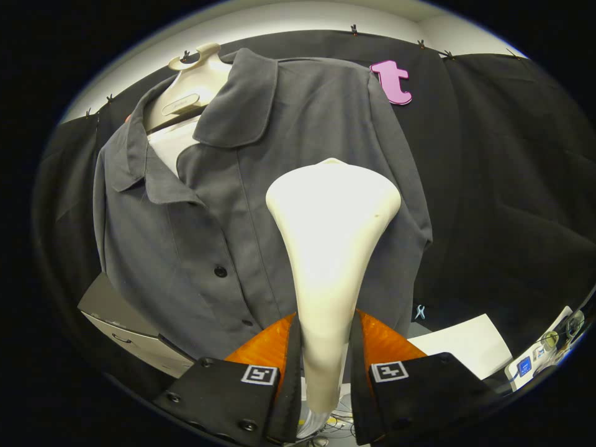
I'm trying to figure out if the dark buttons located at column 220, row 271 or the cream garment steamer located at column 328, row 248 is closer to the camera. Which? Return JSON.
=> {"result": "cream garment steamer"}
Between the cream garment steamer located at column 328, row 248 and the grey shirt located at column 245, row 186, how far is it? (Unit: cm) Return JSON.
=> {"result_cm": 10.8}
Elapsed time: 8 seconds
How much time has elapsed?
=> 8 seconds have elapsed.
Which one is less deep in the scene, the white sheet located at column 469, row 345 or the grey shirt located at column 245, row 186? Return JSON.
=> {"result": "grey shirt"}
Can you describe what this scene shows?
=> A dark grey collared garment hangs on a pale hanger in front of black cloth. A smooth cream-coloured object is held up close by a gripper with black and orange fingers. Around the edges there are a few other items, including a box and something white and flat.
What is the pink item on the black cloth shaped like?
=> A lowercase letter t
